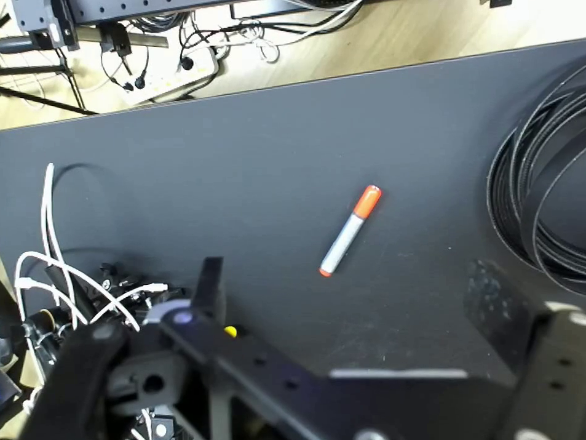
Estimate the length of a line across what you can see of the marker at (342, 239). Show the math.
Actual size ≈ 13.2 cm
Edges: (321, 274), (377, 186)
Size in the image = √((377 - 321)² + (274 - 186)²) = 104 px
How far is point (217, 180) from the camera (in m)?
0.585
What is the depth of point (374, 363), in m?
0.617
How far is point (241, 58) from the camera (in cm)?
127.1
